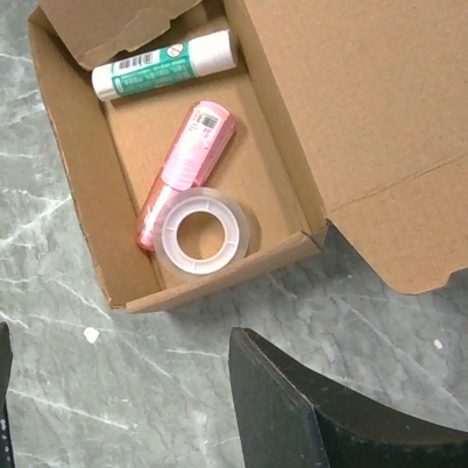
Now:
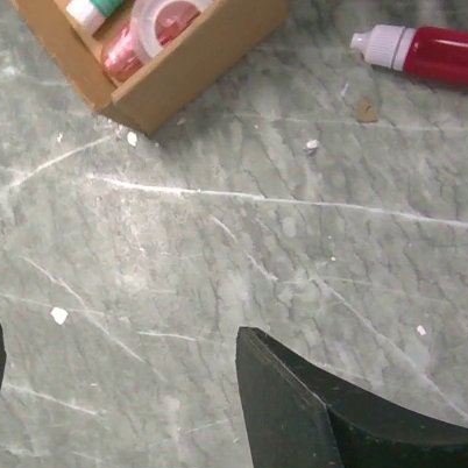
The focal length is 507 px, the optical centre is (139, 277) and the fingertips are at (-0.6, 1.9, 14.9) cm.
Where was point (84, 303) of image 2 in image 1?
[114, 323]
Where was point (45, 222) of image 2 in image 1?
[77, 248]
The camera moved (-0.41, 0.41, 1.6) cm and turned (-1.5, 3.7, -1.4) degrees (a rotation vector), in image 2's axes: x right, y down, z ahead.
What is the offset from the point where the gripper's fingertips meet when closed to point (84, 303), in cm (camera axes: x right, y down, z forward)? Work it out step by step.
In image 1: (114, 323)
Lens distortion: small
Without the rotation = (114, 323) rotated by (1.5, -3.7, 1.4) degrees = (80, 309)
Shift in y = 309 − 303 = 6 px, too small to triangulate
Depth by eye ≈ 28.3 cm
Right of the camera = (x − centre x) × depth / focal length = (84 − 139) × 28.3 / 507 = -3.1 cm
Down from the camera = (y − centre y) × depth / focal length = (303 − 277) × 28.3 / 507 = 1.5 cm
From the fingertips = (right, down, depth) − fingertips = (-3.1, 1.5, 28.3) − (-0.6, 1.9, 14.9) = (-2.5, -0.4, 13.4) cm
Between the fingers? no
